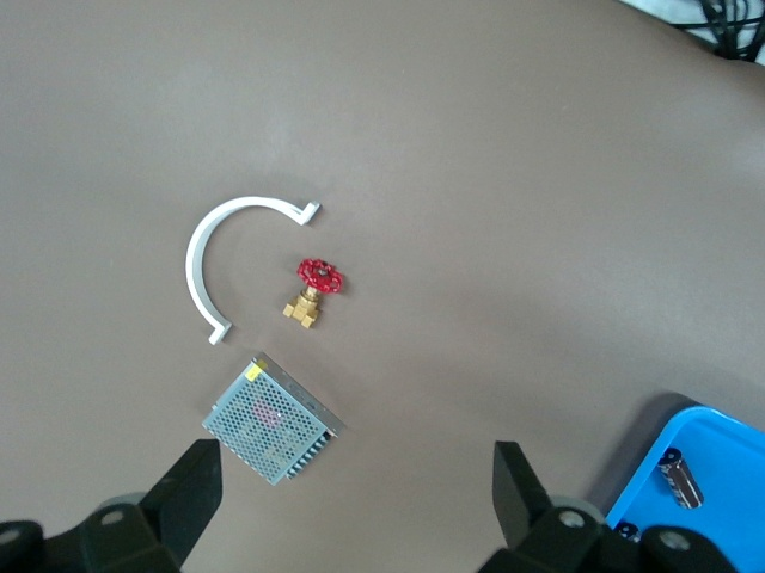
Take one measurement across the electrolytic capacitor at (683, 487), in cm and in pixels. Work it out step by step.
True size ~ 6.6 cm
Edge pixels: (666, 451), (694, 508)
Size in the image = sqrt((694 - 666)**2 + (508 - 451)**2) = 64 px
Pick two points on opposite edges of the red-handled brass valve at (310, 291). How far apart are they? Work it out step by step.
True size ~ 7.1 cm
Edge pixels: (294, 318), (328, 264)
Size in the image = sqrt((328 - 294)**2 + (318 - 264)**2) = 64 px
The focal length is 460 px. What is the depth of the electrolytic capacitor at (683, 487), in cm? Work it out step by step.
Depth = focal length * true size / size in the image = 460 * 6.6 / 64 = 47.4 cm
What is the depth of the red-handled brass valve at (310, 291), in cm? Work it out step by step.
Depth = focal length * true size / size in the image = 460 * 7.1 / 64 = 51.0 cm
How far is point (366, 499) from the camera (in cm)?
56.6
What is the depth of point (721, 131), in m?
0.484
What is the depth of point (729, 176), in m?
0.490
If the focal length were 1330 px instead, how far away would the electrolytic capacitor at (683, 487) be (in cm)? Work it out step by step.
Depth = focal length * true size / size in the image = 1330 * 6.6 / 64 = 137.2 cm
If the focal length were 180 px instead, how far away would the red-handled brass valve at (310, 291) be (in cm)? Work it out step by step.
Depth = focal length * true size / size in the image = 180 * 7.1 / 64 = 20.0 cm
